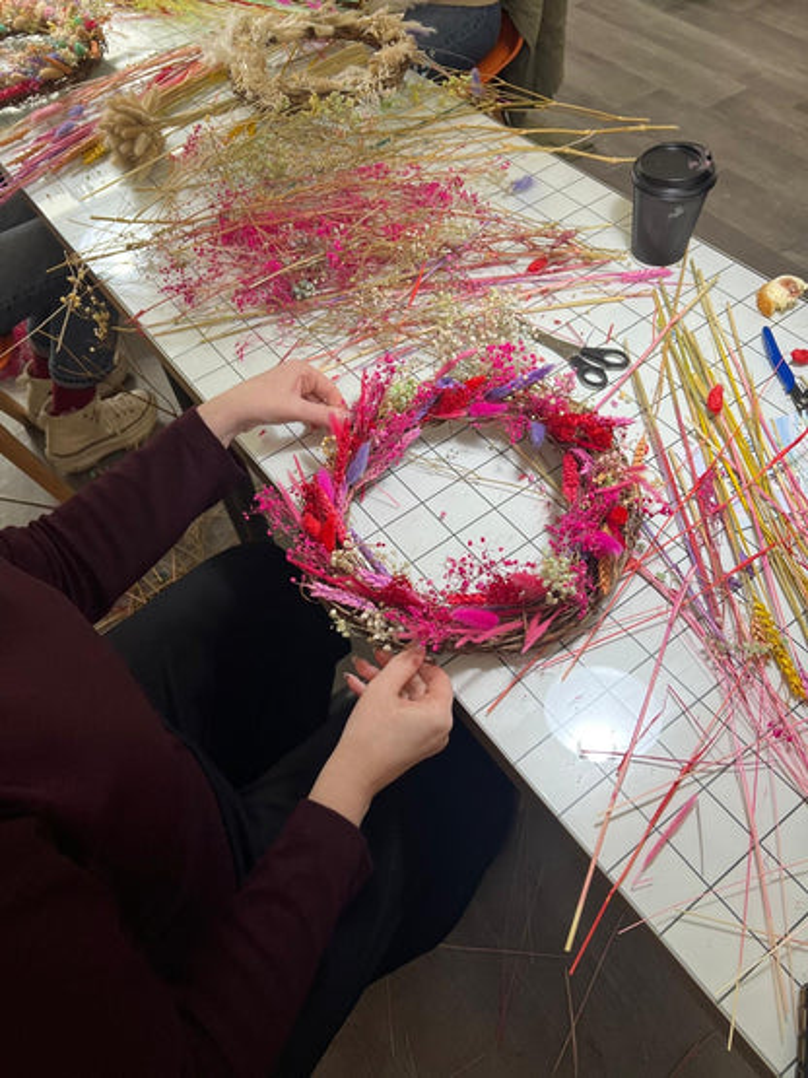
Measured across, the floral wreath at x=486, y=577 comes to 12.9 inches.
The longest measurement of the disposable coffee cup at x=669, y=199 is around 5.2 inches.
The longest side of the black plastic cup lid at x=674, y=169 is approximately 3.3 inches.
